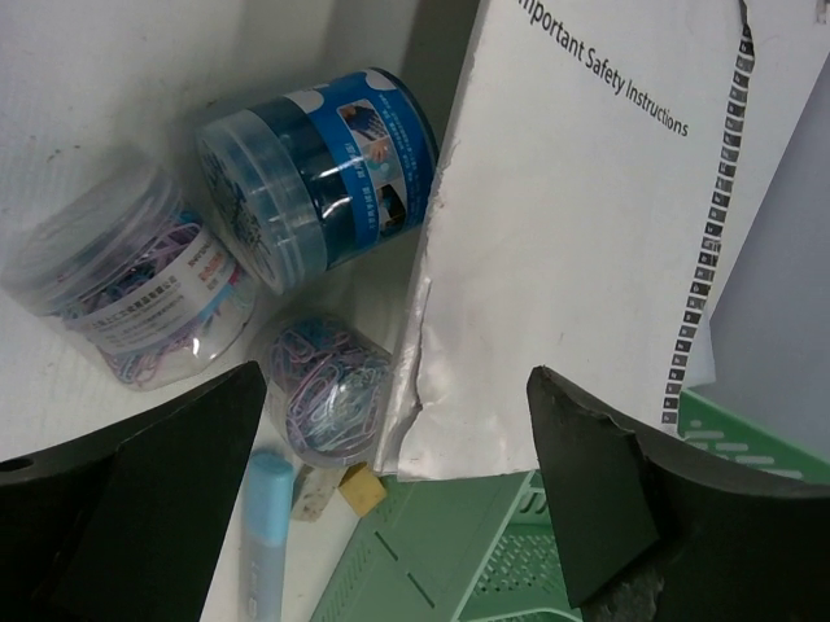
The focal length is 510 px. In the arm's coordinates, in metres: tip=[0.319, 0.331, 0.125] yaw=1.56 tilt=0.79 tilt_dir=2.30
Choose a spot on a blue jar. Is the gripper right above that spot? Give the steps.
Blue jar: pixel (320, 171)
Where the gripper would land: (260, 281)
Offset right in the image ≈ 0.002 m
Offset up in the image ≈ 0.054 m
Image right, in the arm's axes = (cos(yaw), sin(yaw)) = (cos(1.56), sin(1.56)) = (0.011, 1.000)
Image up, in the arm's axes = (-sin(yaw), cos(yaw)) = (-1.000, 0.011)
Move = offset right × image right + offset up × image up = 0.002 × (0.011, 1.000) + 0.054 × (-1.000, 0.011) = (-0.054, 0.003) m
Goal = tip + move = (0.319, 0.331) + (-0.054, 0.003) = (0.265, 0.334) m
Length of the move = √((-0.054)² + 0.003²) = 0.054 m
Lined up (within 0.02 m)? 0.054 ≥ 0.02, so no
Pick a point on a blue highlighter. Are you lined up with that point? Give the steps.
Blue highlighter: pixel (269, 489)
Where the gripper would land: (260, 281)
Offset right in the image ≈ -0.013 m
Offset up in the image ≈ -0.102 m
Image right, in the arm's axes = (cos(yaw), sin(yaw)) = (cos(1.56), sin(1.56)) = (0.011, 1.000)
Image up, in the arm's axes = (-sin(yaw), cos(yaw)) = (-1.000, 0.011)
Move = offset right × image right + offset up × image up = -0.013 × (0.011, 1.000) + (-0.102) × (-1.000, 0.011) = (0.102, -0.014) m
Goal = tip + move = (0.319, 0.331) + (0.102, -0.014) = (0.421, 0.317) m
Length of the move = √(0.102² + (-0.014)²) = 0.103 m
Lined up (within 0.02 m)? 0.103 ≥ 0.02, so no
